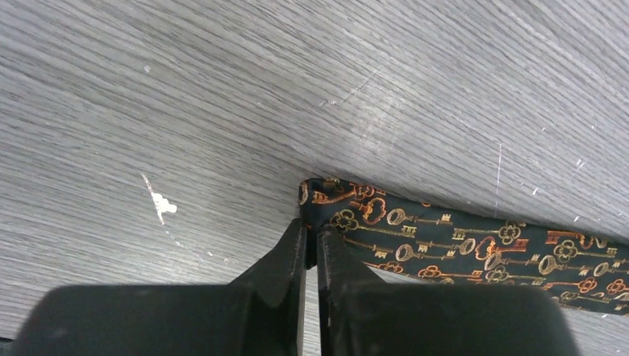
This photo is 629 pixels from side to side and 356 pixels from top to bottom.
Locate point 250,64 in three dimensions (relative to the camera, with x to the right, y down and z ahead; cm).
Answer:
(-2.2, -3.8, 11.8)

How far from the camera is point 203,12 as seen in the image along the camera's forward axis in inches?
4.31

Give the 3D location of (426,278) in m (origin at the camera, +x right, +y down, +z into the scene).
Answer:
(0.055, 0.049, 0.168)

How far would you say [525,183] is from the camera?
157 millimetres

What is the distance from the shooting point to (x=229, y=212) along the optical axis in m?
0.14

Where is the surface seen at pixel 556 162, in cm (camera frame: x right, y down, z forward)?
(10.9, -0.7, 15.4)

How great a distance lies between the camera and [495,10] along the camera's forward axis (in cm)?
12.0

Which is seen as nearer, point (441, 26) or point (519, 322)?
point (519, 322)

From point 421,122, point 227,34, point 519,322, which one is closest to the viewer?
point 519,322

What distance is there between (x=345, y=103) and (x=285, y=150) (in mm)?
29

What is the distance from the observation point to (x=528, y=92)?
13.7 centimetres

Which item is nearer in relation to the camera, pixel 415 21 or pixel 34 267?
pixel 415 21

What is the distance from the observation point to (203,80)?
119mm

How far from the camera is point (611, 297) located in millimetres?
196

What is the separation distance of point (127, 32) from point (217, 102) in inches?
1.33

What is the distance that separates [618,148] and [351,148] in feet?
0.41

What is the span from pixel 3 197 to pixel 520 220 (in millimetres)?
221

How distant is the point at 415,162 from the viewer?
0.14 meters

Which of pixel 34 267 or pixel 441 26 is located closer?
pixel 441 26

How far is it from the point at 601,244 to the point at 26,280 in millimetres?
276

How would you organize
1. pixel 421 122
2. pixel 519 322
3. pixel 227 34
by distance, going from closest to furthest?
pixel 519 322 → pixel 227 34 → pixel 421 122

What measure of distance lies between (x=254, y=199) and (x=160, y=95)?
2.05 inches

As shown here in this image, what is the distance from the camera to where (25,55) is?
0.11 metres
